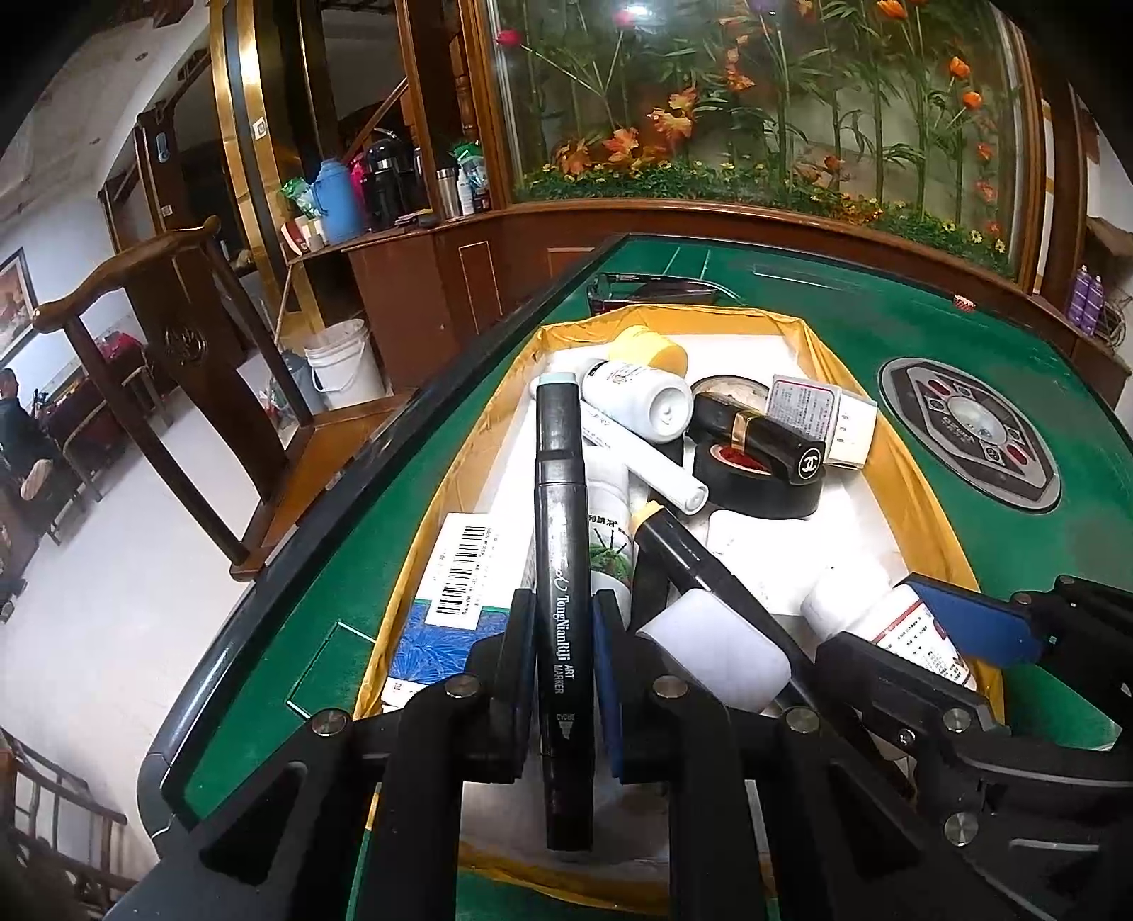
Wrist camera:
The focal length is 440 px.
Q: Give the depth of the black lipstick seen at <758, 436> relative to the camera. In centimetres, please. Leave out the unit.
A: 15.7
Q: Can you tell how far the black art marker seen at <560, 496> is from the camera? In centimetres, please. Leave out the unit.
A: 12.1
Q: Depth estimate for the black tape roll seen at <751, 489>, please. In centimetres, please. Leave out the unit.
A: 15.2
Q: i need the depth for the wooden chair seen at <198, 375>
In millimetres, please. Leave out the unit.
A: 475
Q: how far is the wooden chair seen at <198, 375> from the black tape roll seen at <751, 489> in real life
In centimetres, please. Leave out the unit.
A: 72.4
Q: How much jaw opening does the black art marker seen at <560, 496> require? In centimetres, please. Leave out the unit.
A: 1.5
